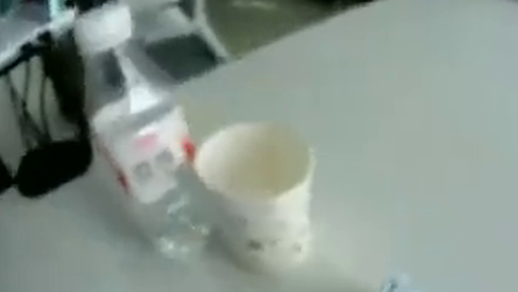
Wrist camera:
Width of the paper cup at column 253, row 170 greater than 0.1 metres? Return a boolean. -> False
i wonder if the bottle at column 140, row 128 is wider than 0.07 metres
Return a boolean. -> False
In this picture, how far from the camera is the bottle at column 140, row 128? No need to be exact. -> The bottle at column 140, row 128 sits about 0.20 metres away.
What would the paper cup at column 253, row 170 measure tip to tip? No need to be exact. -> 0.09 metres or so.
